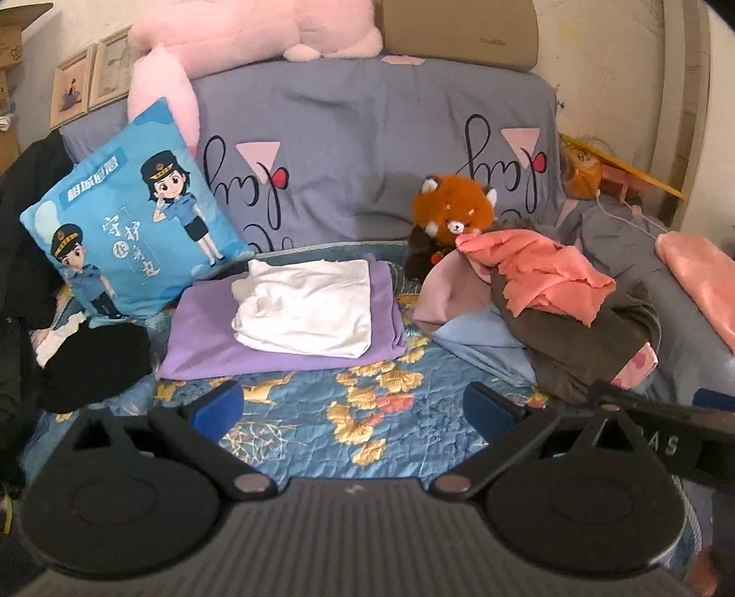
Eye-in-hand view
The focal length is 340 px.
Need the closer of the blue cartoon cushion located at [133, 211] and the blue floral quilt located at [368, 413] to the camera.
Going with the blue floral quilt.

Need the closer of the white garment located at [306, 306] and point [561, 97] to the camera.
Going with the white garment located at [306, 306].

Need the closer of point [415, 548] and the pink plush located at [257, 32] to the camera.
Going with point [415, 548].

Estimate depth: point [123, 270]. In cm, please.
It's roughly 54.9 cm from the lens.

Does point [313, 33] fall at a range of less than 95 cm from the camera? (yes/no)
Yes.

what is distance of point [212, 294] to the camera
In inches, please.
The camera is 24.4 in from point [212, 294].

